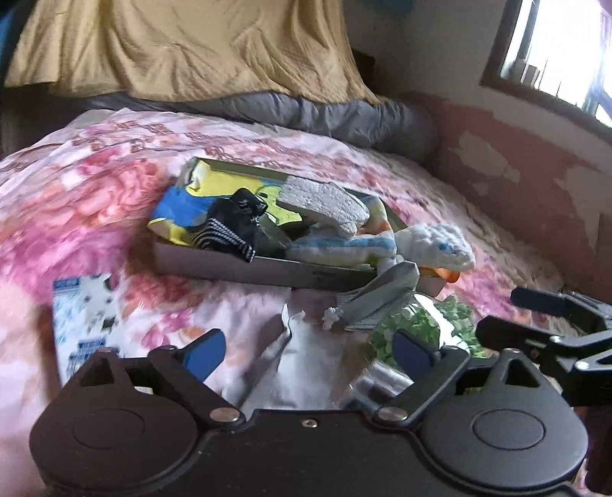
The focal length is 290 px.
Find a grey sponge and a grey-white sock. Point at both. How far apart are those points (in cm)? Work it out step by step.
Grey sponge: pixel (321, 201), depth ≈ 30.4 cm
Grey-white sock: pixel (379, 298), depth ≈ 25.2 cm
Gap across the image ≈ 11.0 cm
Depth gap = 30.4 - 25.2 = 5.2 cm
Straight-line distance = √(gap across the image² + depth gap²) = √(11.0² + 5.2²) = 12.2 cm
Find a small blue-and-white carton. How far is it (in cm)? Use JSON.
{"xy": [80, 321], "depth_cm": 14.5}
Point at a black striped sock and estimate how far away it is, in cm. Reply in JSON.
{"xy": [230, 226], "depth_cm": 25.8}
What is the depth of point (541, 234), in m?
0.830
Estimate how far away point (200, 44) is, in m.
0.796
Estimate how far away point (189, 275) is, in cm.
25.9
